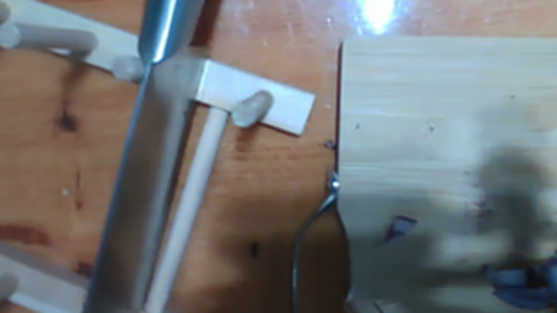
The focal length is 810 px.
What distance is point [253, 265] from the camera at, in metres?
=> 0.388
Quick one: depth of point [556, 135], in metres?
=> 0.358
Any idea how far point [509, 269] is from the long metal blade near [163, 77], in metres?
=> 0.176
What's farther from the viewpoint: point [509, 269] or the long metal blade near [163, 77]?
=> point [509, 269]
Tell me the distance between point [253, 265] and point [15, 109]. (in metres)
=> 0.137
